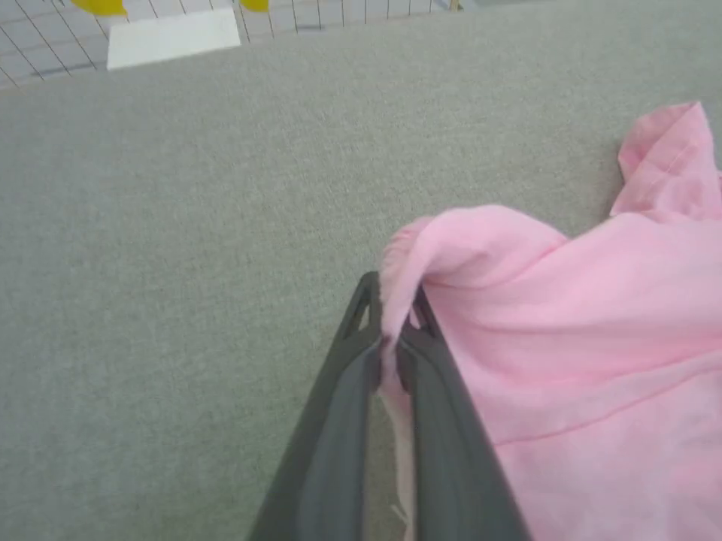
Does the camera see the point at (218, 391) from a shorter distance than the point at (210, 95)? Return a boolean. True
What's the 3D distance the point at (567, 64) to the point at (218, 391) (inches)? Number only. 12.2
Distance between the point at (686, 31) and the point at (122, 183) please
(Unit: inches) Number only. 17.8
Let me know whether the point at (686, 31) is farther from the camera than 26 inches. Return a boolean. False
Estimate the camera's range to the point at (189, 376). (Unit: inches) Number only. 6.2
Is the point at (122, 183) more remote from the camera than the point at (162, 472)? Return a boolean. True
What's the range from the camera to the point at (567, 64) (inches)? Number only. 10.3
